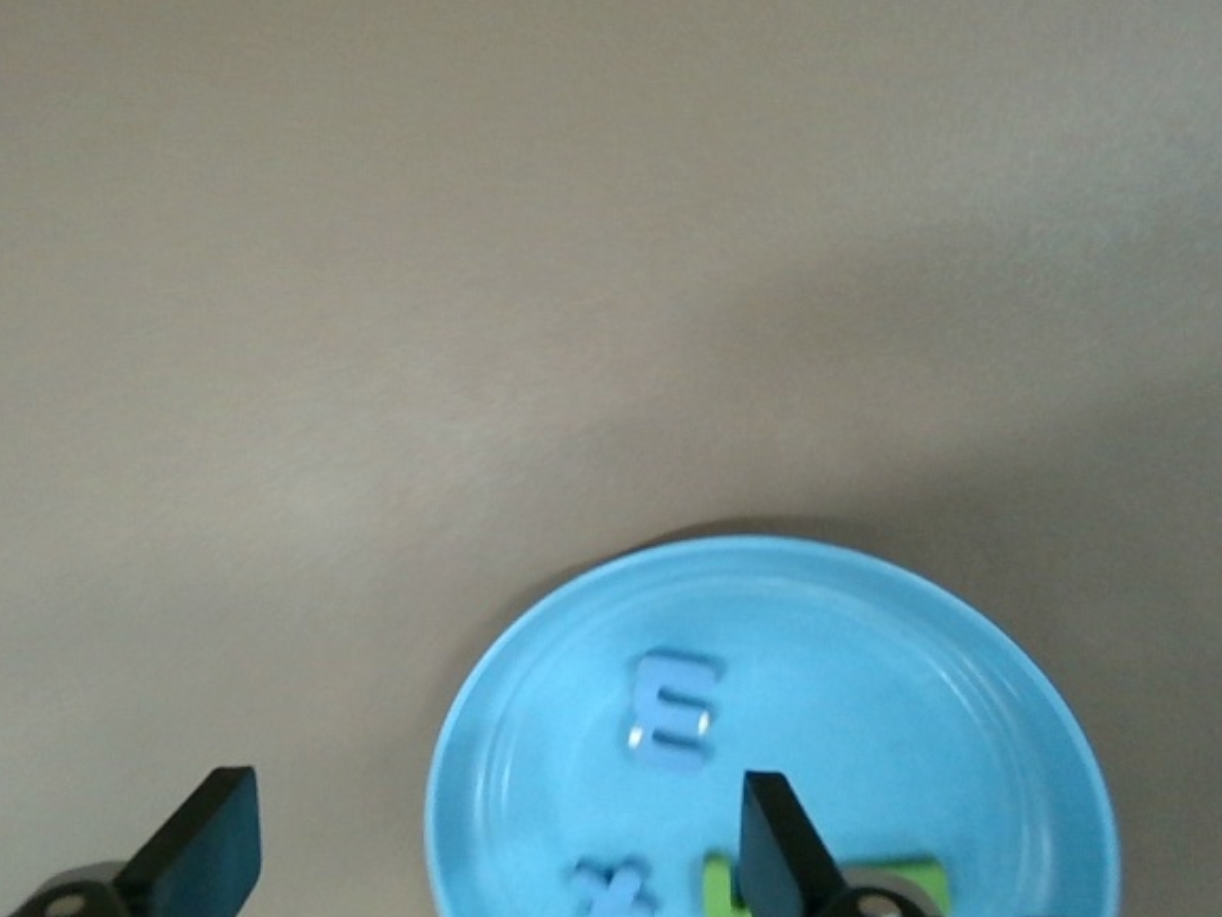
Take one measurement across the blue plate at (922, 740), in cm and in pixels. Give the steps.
Physical span ≈ 18.9 cm
Edges: (426, 821), (1064, 704)
Apparent span = √((1064 - 426)² + (821 - 704)²) = 649 px
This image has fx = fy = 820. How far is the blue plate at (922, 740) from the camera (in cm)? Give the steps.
Distance from the camera = focal length × physical span / apparent span = 820 × 18.9 / 649 = 23.9 cm
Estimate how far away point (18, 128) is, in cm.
28.0
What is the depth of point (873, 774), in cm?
25.3
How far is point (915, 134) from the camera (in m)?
0.230
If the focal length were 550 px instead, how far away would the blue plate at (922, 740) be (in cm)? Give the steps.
Distance from the camera = focal length × physical span / apparent span = 550 × 18.9 / 649 = 16.0 cm
